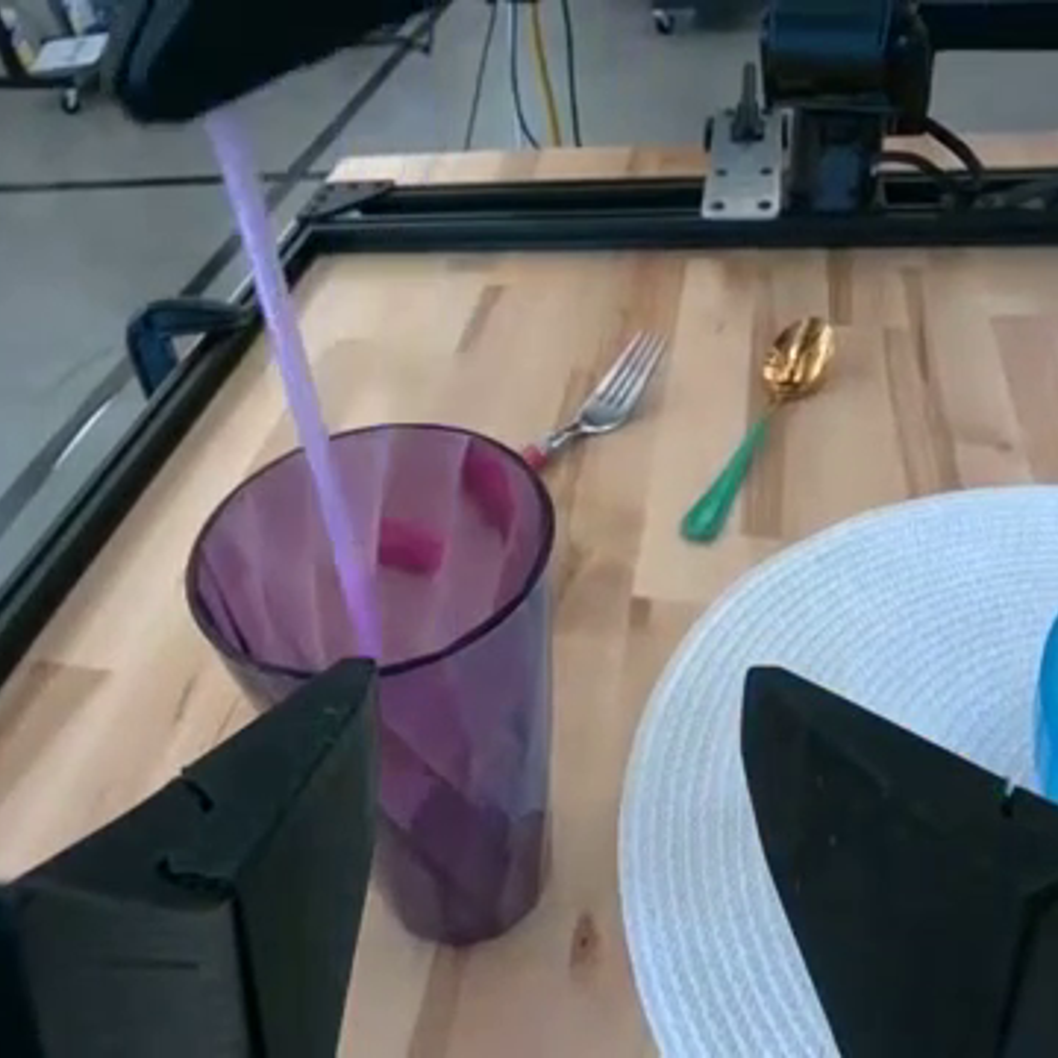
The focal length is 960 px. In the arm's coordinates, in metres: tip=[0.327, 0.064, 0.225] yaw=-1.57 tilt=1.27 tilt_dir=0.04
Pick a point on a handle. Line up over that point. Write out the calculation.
Handle: pixel (700, 527)
Where the gripper would land: below the picture
Gap right in the picture ≈ 0.065 m
Gap up in the picture ≈ 0.280 m
Picture right, in the arm's axes = (cos(yaw), sin(yaw)) = (cos(-1.57), sin(-1.57)) = (0.001, -1.000)
Picture up, in the arm's axes = (-sin(yaw), cos(yaw)) = (1.000, 0.001)
Move = gap right × picture right + gap up × picture up = 0.065 × (0.001, -1.000) + 0.280 × (1.000, 0.001) = (0.280, -0.065) m
New position = tip + move = (0.327, 0.064) + (0.280, -0.065) = (0.607, -0.001) m
Length of the move = √(0.280² + (-0.065)²) = 0.287 m
Lined up before moving (within 0.02 m)? 0.287 ≥ 0.02, so no
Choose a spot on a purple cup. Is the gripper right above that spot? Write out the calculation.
Purple cup: pixel (448, 498)
Where the gripper would land: below the picture
Gap right in the picture ≈ -0.029 m
Gap up in the picture ≈ 0.141 m
Picture right, in the arm's axes = (cos(yaw), sin(yaw)) = (cos(-1.57), sin(-1.57)) = (0.001, -1.000)
Picture up, in the arm's axes = (-sin(yaw), cos(yaw)) = (1.000, 0.001)
Move = gap right × picture right + gap up × picture up = -0.029 × (0.001, -1.000) + 0.141 × (1.000, 0.001) = (0.141, 0.029) m
New position = tip + move = (0.327, 0.064) + (0.141, 0.029) = (0.468, 0.093) m
Length of the move = √(0.141² + 0.029²) = 0.144 m
Lined up (within 0.02 m)? 0.144 ≥ 0.02, so no
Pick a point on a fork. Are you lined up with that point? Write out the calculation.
Fork: pixel (609, 407)
Where the gripper would land: below the picture
Gap right in the picture ≈ 0.033 m
Gap up in the picture ≈ 0.378 m
Picture right, in the arm's axes = (cos(yaw), sin(yaw)) = (cos(-1.57), sin(-1.57)) = (0.001, -1.000)
Picture up, in the arm's axes = (-sin(yaw), cos(yaw)) = (1.000, 0.001)
Move = gap right × picture right + gap up × picture up = 0.033 × (0.001, -1.000) + 0.378 × (1.000, 0.001) = (0.378, -0.033) m
New position = tip + move = (0.327, 0.064) + (0.378, -0.033) = (0.705, 0.031) m
Length of the move = √(0.378² + (-0.033)²) = 0.379 m
Lined up (within 0.02 m)? 0.379 ≥ 0.02, so no
